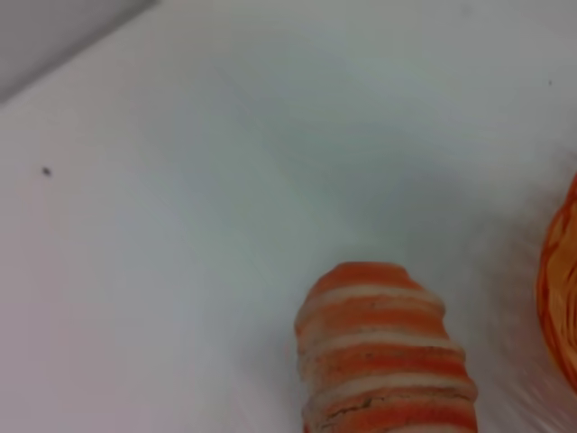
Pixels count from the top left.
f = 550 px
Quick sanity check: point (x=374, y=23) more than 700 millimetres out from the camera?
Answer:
no
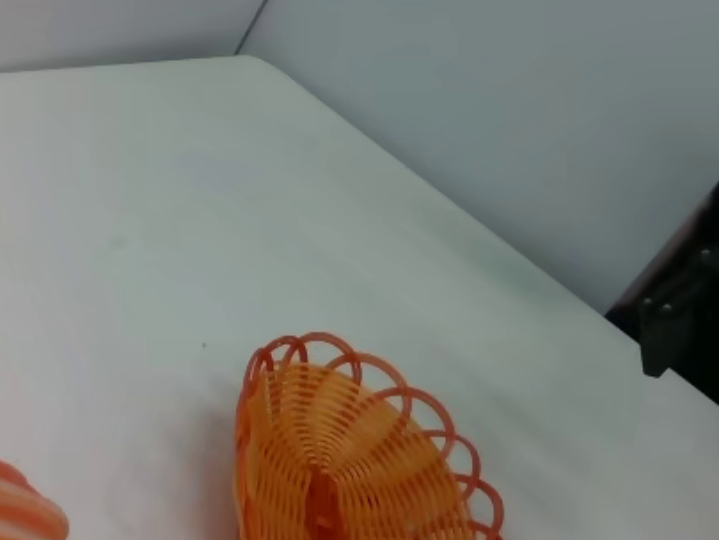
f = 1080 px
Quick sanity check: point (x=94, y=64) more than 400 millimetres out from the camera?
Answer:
yes
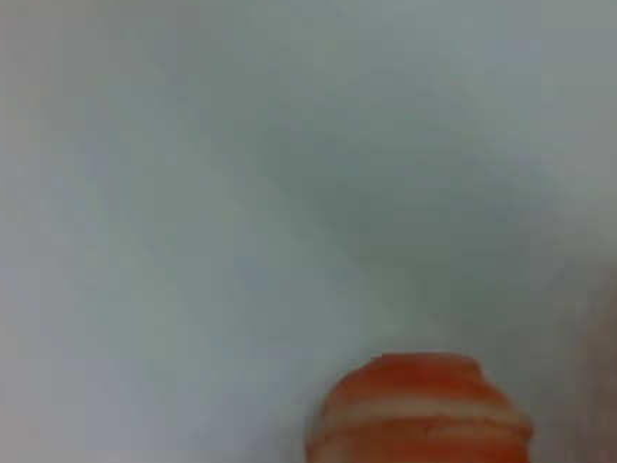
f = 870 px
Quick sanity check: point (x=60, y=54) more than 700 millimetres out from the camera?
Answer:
no
